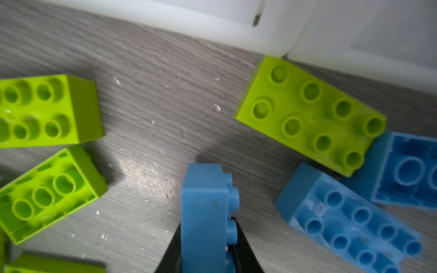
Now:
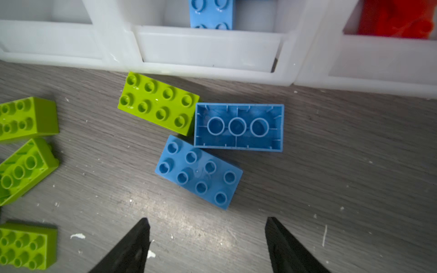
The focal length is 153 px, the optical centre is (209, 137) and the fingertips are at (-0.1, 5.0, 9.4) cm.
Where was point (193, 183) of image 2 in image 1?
[355, 250]
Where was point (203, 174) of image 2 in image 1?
[372, 240]
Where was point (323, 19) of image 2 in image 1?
out of view
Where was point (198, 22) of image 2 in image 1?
out of view
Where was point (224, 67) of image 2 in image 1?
out of view
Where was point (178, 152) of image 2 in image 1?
[341, 205]
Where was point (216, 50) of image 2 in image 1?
out of view
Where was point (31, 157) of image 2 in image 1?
[64, 176]
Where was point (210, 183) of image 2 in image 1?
[382, 253]
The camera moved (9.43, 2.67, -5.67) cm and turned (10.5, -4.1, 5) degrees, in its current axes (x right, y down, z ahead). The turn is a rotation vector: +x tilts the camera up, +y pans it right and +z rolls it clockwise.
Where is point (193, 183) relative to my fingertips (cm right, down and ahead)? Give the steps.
Match in image 1: (355, 250)
Lens distortion: small
Corrected for the turn = (355, 250) rotated by (-10.5, 4.1, -5) degrees = (421, 296)
Shift in x = 421 - 193 = 228 px
Pixels from centre = 421 - 209 = 212 px
Depth = (focal length * move right - pixels from centre * move ahead) / shift = (153 * 9.43 - 212 * (-5.67)) / 228 = (1442.79 - (-1202.04)) / 228 = 2644.83 / 228 = 11.6 cm
Right of the camera: about -1.2 cm
Down from the camera: about 3.3 cm
From the fingertips = (right, down, depth) - fingertips = (-1.2, 3.3, 11.6) - (-0.1, 5.0, 9.4) = (-1.1, -1.7, 2.2) cm
Between the fingers? no
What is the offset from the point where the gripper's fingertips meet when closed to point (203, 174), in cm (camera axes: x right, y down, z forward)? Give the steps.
Match in image 1: (372, 240)
Lens distortion: small
Corrected for the turn = (372, 240) rotated by (-10.5, 4.1, -5) degrees = (440, 280)
Shift in x = 440 - 203 = 237 px
Pixels from centre = 440 - 209 = 231 px
Depth = (focal length * move right - pixels from centre * move ahead) / shift = (153 * 9.43 - 231 * (-5.67)) / 237 = (1442.79 - (-1309.77)) / 237 = 2752.56 / 237 = 11.6 cm
Right of the camera: about -0.5 cm
Down from the camera: about 2.6 cm
From the fingertips = (right, down, depth) - fingertips = (-0.5, 2.6, 11.6) - (-0.1, 5.0, 9.4) = (-0.4, -2.4, 2.2) cm
Between the fingers? no
